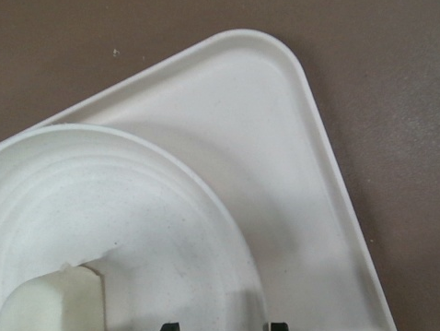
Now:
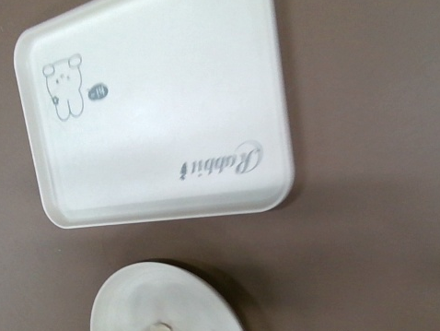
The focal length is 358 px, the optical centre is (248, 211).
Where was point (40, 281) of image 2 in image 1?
out of view
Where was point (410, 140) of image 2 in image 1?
out of view
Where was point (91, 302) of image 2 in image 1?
out of view
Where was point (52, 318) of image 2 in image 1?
out of view
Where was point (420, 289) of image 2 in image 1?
out of view
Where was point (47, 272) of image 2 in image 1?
out of view
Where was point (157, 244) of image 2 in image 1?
out of view
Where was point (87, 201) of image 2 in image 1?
out of view
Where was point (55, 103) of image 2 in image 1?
out of view
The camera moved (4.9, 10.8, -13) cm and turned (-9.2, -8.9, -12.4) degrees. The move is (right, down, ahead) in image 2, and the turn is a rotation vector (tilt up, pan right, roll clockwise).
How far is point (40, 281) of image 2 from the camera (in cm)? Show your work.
Match in image 1: out of view, so can't triangulate
Estimated depth ≈ 46.1 cm
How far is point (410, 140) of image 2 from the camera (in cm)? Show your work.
Match in image 1: out of view, so can't triangulate
Estimated depth ≈ 26.8 cm
